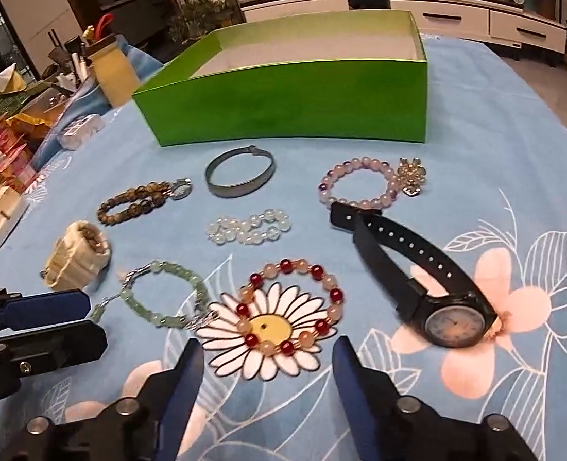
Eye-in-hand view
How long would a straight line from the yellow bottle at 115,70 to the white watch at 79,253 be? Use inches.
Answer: 17.0 inches
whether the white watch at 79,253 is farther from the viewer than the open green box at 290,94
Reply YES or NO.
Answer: NO
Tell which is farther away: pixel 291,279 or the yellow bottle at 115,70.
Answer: the yellow bottle at 115,70
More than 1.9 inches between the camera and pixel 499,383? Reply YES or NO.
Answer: YES
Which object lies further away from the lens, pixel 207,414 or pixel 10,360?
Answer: pixel 207,414
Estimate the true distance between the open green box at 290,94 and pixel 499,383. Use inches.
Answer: 9.6 inches
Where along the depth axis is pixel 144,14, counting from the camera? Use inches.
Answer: 106.6 inches
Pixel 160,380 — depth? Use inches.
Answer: 3.3 inches
